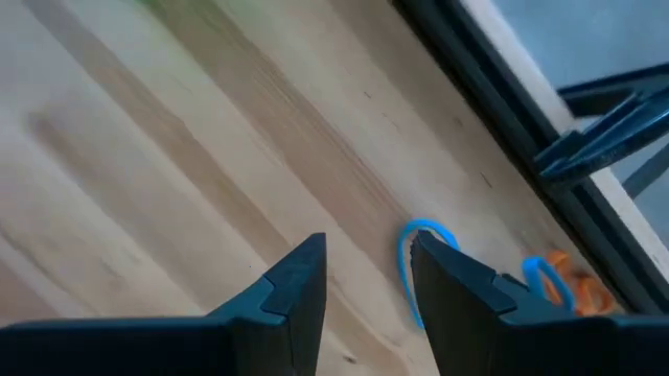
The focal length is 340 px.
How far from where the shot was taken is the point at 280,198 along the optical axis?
0.18m

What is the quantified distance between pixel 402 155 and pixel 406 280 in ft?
0.23

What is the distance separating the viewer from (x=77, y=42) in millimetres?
163

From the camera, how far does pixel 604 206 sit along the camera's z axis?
0.571 feet

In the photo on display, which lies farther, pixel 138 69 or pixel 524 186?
pixel 524 186

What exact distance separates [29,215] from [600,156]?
27.8 cm

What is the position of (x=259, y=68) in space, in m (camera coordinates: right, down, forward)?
(-0.042, -0.061, 0.173)

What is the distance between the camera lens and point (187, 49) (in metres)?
0.17

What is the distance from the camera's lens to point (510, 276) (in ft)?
0.64

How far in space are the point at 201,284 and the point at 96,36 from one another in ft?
0.44

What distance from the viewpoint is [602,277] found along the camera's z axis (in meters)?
0.20

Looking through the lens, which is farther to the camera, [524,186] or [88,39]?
[524,186]

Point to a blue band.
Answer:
[401, 255]

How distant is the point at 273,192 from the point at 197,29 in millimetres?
90

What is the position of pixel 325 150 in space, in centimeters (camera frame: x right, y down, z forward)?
(-0.8, -2.0, 18.0)

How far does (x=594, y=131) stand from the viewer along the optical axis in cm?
16.2

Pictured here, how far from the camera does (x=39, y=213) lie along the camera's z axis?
171 millimetres
